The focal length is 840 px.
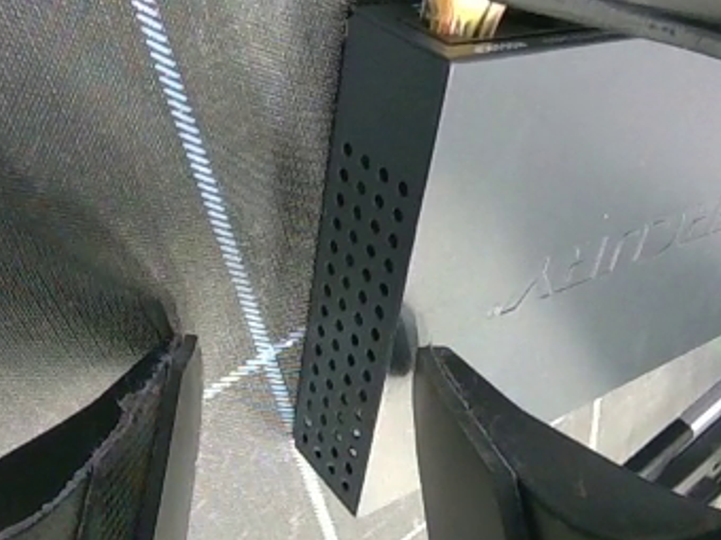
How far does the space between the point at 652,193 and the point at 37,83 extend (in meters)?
0.12

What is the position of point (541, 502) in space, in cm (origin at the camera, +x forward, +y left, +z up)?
(7.6, -1.6, -2.1)

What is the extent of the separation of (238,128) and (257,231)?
0.02 metres

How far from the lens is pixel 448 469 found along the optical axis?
0.11m

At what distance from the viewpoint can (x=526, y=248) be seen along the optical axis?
6.16 inches

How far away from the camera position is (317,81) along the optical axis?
0.14m

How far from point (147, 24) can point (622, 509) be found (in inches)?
3.37

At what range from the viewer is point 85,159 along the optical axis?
0.389 feet

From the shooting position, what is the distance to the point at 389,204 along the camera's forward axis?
138mm

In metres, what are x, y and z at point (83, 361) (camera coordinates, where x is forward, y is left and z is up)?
(0.138, 0.047, -0.015)

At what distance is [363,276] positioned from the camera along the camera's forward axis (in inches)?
5.88

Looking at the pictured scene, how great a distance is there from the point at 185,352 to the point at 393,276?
0.122 feet

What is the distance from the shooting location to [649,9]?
114 mm

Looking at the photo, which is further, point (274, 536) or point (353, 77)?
point (274, 536)

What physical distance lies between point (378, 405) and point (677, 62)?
0.08m

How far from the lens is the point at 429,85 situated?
123 millimetres

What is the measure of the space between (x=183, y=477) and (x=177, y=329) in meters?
0.03

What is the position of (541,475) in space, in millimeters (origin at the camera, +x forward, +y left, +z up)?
(85, -18, -21)

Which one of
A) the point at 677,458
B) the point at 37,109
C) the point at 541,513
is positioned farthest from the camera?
the point at 677,458

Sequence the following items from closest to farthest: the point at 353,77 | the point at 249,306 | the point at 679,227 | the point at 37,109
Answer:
the point at 37,109 → the point at 353,77 → the point at 249,306 → the point at 679,227

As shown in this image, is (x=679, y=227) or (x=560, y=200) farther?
(x=679, y=227)

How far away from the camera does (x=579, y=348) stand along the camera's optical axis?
0.634 ft

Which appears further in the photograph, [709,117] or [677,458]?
[677,458]
